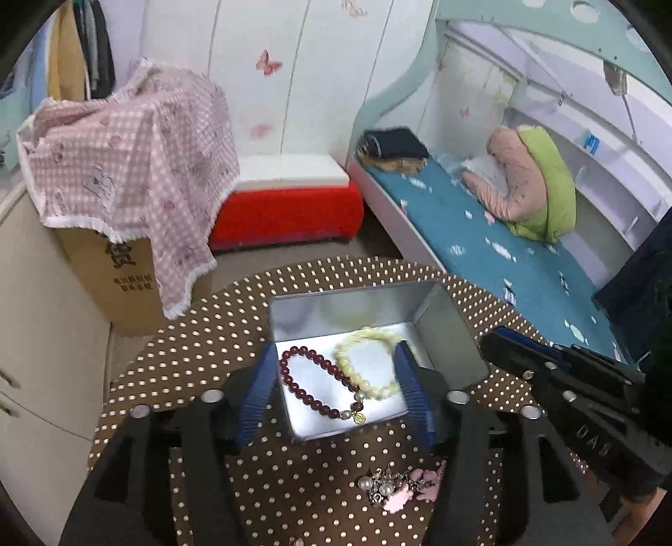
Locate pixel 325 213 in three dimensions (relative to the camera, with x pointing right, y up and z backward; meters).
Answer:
(-0.051, 0.324, -1.213)

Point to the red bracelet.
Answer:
(313, 384)

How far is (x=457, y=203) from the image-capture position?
3.755 ft

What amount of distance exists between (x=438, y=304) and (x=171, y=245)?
0.601m

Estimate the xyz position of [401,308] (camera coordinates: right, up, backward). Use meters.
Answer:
(0.058, -0.025, -0.228)

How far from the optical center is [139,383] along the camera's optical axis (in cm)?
16.5

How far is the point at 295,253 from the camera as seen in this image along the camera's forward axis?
1.308 meters

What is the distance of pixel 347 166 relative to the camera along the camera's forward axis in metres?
1.400

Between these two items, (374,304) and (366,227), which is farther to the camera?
(366,227)

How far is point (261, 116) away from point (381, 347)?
1.266 meters

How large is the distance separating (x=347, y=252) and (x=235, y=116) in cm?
92.8

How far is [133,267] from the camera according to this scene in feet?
2.031

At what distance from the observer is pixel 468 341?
17.6 cm

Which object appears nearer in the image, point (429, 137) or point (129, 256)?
point (129, 256)

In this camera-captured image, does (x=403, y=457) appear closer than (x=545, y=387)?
No

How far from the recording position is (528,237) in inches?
43.98

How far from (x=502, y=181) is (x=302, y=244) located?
1.156 meters

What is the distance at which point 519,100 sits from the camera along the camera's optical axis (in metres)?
1.194

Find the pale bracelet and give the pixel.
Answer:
[369, 361]

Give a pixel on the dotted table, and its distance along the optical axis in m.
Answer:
[189, 361], 0.192 m
